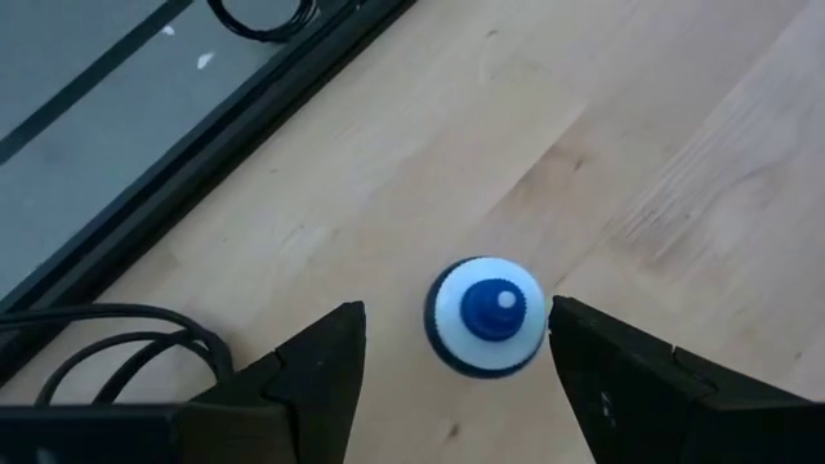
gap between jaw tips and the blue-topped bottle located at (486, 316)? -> Roughly 16 millimetres
